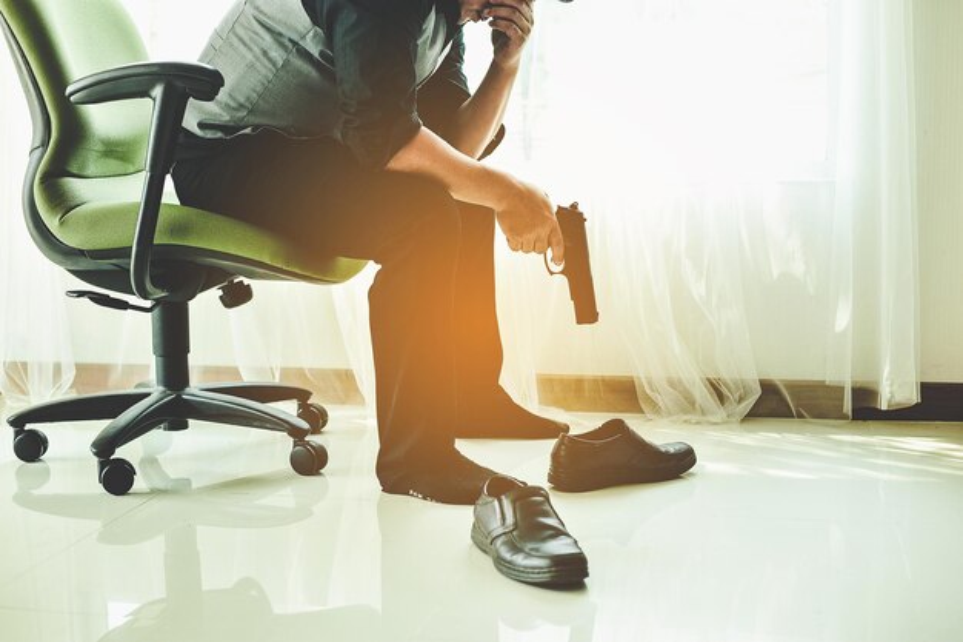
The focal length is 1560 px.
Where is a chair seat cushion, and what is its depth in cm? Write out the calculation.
Position in the image: (185, 230)
Opposite edges: (37, 199), (360, 270)
Size in the image = √((360 − 37)² + (270 − 199)²) = 331 px
Real size ≈ 56.0 cm
Depth = focal length × real size ÷ size in the image = 1560 × 56.0 ÷ 331 = 263.9 cm
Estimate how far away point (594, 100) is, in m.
3.304
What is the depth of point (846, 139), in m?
3.208
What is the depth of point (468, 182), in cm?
250.8
